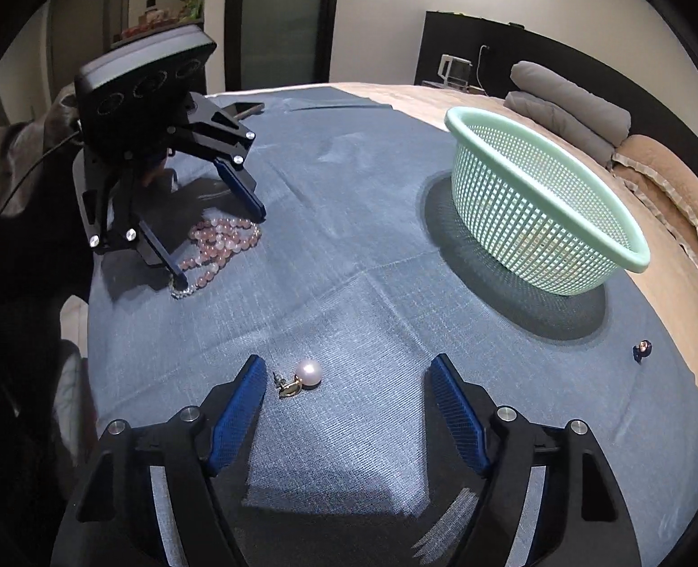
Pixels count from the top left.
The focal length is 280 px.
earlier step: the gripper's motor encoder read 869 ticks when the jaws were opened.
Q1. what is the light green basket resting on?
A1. a blue-grey cloth

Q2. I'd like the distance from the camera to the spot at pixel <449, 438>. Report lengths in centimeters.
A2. 10.5

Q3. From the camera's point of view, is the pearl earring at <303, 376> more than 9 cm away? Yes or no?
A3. yes

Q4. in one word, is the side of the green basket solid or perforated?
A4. perforated

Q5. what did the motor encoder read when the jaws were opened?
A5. it read 869 ticks.

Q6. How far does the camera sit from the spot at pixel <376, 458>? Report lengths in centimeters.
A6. 9.9

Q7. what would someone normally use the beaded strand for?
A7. it's normally worn as jewelry.

